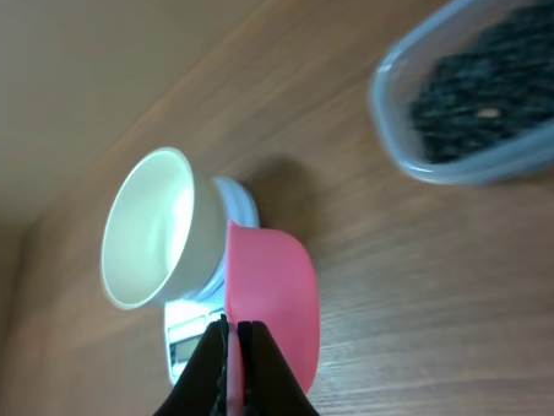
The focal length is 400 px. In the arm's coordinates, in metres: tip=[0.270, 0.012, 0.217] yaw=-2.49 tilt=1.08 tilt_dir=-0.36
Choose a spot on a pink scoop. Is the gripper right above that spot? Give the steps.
Pink scoop: at (271, 276)
Spot straight below the gripper: (499, 359)
Offset right in the picture ≈ -0.017 m
Offset up in the picture ≈ 0.023 m
Picture right, in the arm's axes = (cos(yaw), sin(yaw)) = (cos(-2.49), sin(-2.49)) = (-0.795, -0.606)
Picture up, in the arm's axes = (-sin(yaw), cos(yaw)) = (0.606, -0.795)
Move = offset right × picture right + offset up × picture up = -0.017 × (-0.795, -0.606) + 0.023 × (0.606, -0.795) = (0.027, -0.008) m
Goal = tip + move = (0.270, 0.012) + (0.027, -0.008) = (0.297, 0.004) m
Length of the move = √(0.027² + (-0.008)²) = 0.028 m
Lined up (within 0.02 m)? 0.028 ≥ 0.02, so no
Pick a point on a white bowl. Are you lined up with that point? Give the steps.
White bowl: at (164, 232)
Spot straight below the gripper: (499, 359)
Offset right in the picture ≈ -0.319 m
Offset up in the picture ≈ 0.147 m
Picture right, in the arm's axes = (cos(yaw), sin(yaw)) = (cos(-2.49), sin(-2.49)) = (-0.795, -0.606)
Picture up, in the arm's axes = (-sin(yaw), cos(yaw)) = (0.606, -0.795)
Move = offset right × picture right + offset up × picture up = -0.319 × (-0.795, -0.606) + 0.147 × (0.606, -0.795) = (0.343, 0.076) m
Goal = tip + move = (0.270, 0.012) + (0.343, 0.076) = (0.613, 0.088) m
Length of the move = √(0.343² + 0.076²) = 0.351 m
Lined up (within 0.02 m)? 0.351 ≥ 0.02, so no
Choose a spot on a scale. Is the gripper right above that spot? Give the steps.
Scale: at (195, 311)
Spot straight below the gripper: (499, 359)
Offset right in the picture ≈ -0.277 m
Offset up in the picture ≈ 0.053 m
Picture right, in the arm's axes = (cos(yaw), sin(yaw)) = (cos(-2.49), sin(-2.49)) = (-0.795, -0.606)
Picture up, in the arm's axes = (-sin(yaw), cos(yaw)) = (0.606, -0.795)
Move = offset right × picture right + offset up × picture up = -0.277 × (-0.795, -0.606) + 0.053 × (0.606, -0.795) = (0.252, 0.126) m
Goal = tip + move = (0.270, 0.012) + (0.252, 0.126) = (0.522, 0.138) m
Length of the move = √(0.252² + 0.126²) = 0.282 m
Lined up (within 0.02 m)? 0.282 ≥ 0.02, so no
